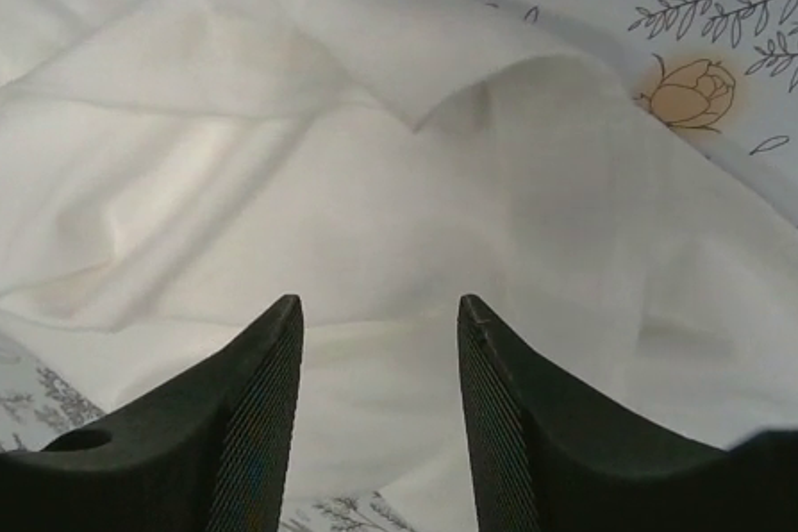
Tell me whether the jaws would still fall short of the cloth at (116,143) once pushed 7 inches along their axis.

no

From the jaws, how far left or right is the cloth? Report lengths in inches. Round it.

I need to move sideways to line up with the cloth, and the move is 4 inches left.

